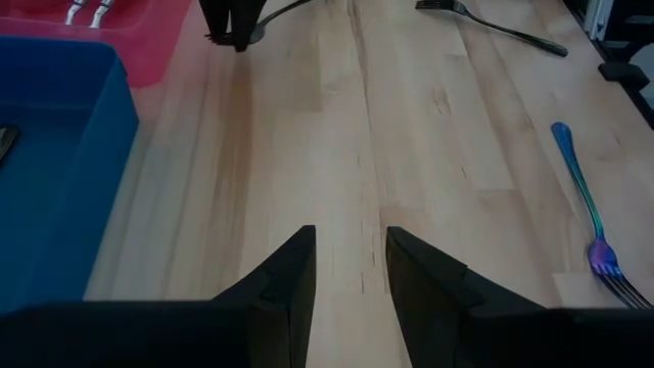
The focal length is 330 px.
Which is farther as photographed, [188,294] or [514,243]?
[514,243]

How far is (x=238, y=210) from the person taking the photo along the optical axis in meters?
0.267

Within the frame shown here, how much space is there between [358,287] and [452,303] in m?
0.190

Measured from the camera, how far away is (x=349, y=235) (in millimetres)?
267

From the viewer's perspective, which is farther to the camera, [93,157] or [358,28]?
[358,28]

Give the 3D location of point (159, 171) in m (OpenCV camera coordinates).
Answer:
(-0.142, -0.013, 0.276)

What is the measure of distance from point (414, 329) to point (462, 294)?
25 millimetres

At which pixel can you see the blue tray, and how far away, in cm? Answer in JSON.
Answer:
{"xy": [41, 153], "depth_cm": 26.9}

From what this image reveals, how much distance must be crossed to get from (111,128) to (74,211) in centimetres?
7.4

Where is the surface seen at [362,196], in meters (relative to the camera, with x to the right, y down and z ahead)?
(0.028, 0.008, 0.286)

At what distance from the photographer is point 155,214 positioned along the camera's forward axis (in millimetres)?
257

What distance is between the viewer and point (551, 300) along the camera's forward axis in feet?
0.851

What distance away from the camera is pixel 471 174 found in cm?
31.3

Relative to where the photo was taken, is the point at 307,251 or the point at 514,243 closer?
the point at 307,251

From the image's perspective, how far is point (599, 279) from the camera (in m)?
0.273

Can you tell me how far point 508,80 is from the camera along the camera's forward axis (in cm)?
39.1

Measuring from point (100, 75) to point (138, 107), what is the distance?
0.142 feet

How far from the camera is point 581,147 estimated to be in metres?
0.350
